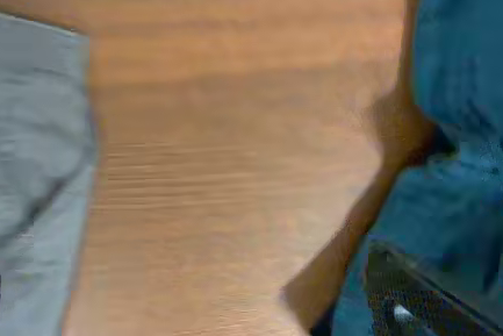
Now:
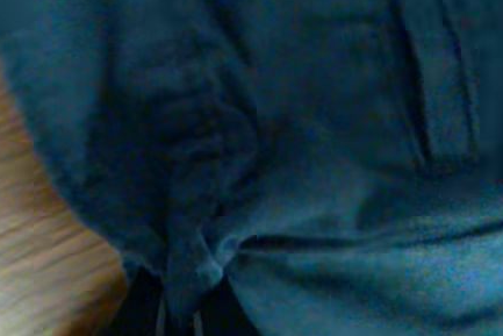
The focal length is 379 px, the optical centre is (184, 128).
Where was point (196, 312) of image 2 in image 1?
on the gripper
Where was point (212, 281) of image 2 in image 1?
on the gripper
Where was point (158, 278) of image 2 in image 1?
on the gripper
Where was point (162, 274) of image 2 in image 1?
on the gripper
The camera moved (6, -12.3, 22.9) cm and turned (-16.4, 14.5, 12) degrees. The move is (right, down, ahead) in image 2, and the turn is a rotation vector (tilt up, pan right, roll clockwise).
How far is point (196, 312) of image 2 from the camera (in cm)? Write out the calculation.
Same point in image 1: it moves with the camera, so can't triangulate
Depth ≈ 6.2 cm
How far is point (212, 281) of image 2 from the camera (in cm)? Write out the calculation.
Same point in image 1: it moves with the camera, so can't triangulate
Depth ≈ 7.1 cm
